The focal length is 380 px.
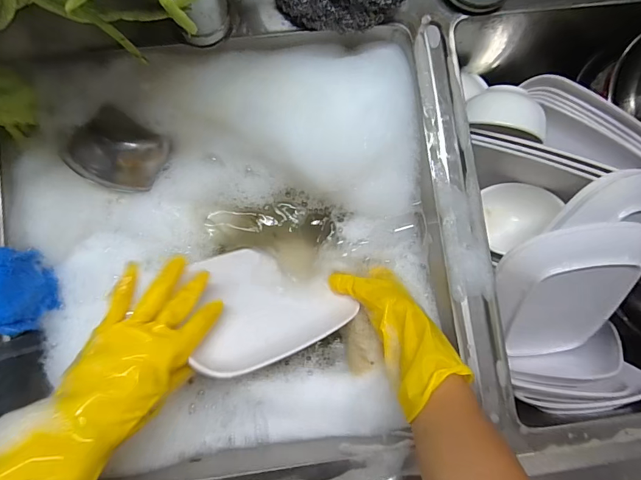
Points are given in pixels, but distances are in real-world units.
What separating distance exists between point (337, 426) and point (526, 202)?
0.38 meters

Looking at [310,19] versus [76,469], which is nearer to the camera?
[76,469]

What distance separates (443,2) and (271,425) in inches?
20.67

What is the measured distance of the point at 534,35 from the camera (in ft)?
2.08

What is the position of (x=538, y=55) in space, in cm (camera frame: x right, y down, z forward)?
(36.5, -31.3, 65.9)

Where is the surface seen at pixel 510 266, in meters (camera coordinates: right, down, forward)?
(0.193, 0.027, 0.404)

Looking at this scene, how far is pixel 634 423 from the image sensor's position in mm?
427

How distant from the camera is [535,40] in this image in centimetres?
64.9

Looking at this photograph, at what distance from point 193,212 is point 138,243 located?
7.3cm

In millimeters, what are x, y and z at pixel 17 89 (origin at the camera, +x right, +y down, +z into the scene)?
(-317, -157, 374)

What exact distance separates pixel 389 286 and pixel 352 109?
0.669 ft

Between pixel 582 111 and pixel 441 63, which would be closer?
pixel 441 63

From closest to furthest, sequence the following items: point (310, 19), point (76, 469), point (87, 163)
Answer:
point (76, 469)
point (310, 19)
point (87, 163)

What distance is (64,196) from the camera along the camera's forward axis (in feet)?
1.36

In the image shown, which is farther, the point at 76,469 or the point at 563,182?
the point at 563,182

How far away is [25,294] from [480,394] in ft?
1.55

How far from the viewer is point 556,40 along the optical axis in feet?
2.09

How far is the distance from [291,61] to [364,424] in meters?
0.42

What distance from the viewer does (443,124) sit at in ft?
1.38

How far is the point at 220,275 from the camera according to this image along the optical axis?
45.7 centimetres

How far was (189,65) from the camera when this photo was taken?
417 mm

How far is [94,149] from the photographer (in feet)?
1.42

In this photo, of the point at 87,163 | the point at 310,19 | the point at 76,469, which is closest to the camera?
the point at 76,469
